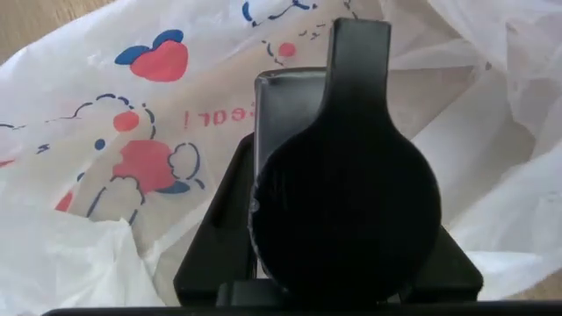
camera to pixel column 51, row 266 distance pls
In mm, please. Roughly is fine. 137 mm from the camera.
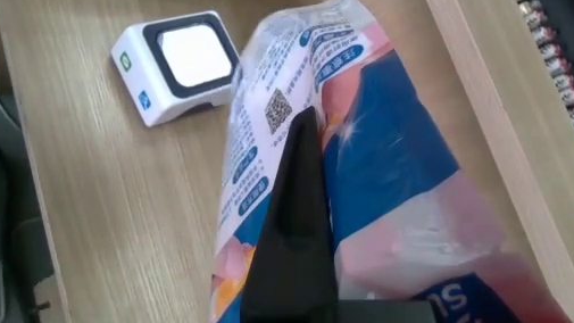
camera to the white box-shaped barcode scanner at pixel column 177, row 64 distance pls
In mm, please. Roughly is fine. 357 mm from the camera.
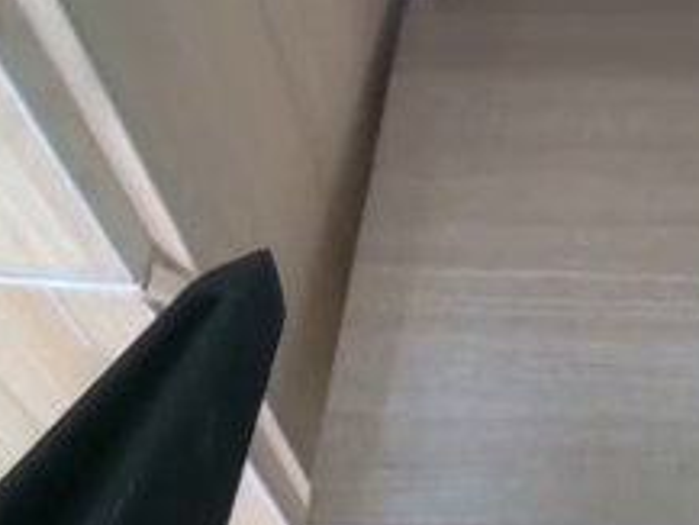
camera to pixel column 533, row 127 distance pls
In mm, please. Roughly is fine. 536 mm from the camera.
